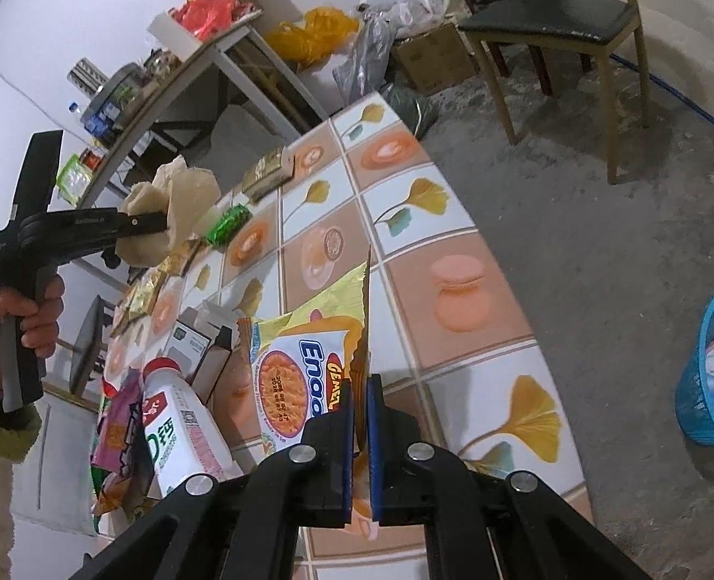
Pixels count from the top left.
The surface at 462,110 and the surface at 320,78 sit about 74 cm from each other.
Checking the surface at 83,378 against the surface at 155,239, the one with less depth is the surface at 155,239.
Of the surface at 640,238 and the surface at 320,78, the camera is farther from the surface at 320,78.
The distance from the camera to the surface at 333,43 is 134 cm.
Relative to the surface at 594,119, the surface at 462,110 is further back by 35 cm.
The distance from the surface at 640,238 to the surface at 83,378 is 192 cm.
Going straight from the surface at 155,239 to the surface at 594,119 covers 117 cm.
